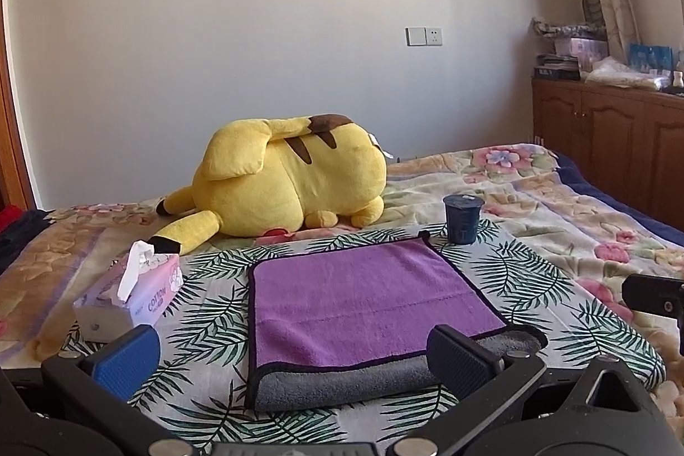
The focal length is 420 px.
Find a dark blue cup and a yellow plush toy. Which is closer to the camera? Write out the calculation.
Dark blue cup: pixel (464, 209), depth ≈ 60.2 cm
Yellow plush toy: pixel (262, 176), depth ≈ 75.6 cm
Depths: 60.2 < 75.6
Answer: dark blue cup
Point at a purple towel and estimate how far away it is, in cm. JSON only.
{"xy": [343, 323], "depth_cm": 45.9}
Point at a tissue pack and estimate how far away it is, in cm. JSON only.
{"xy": [132, 295], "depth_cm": 46.0}
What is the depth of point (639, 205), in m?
1.144
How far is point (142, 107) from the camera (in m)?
1.666
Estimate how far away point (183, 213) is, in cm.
92.5
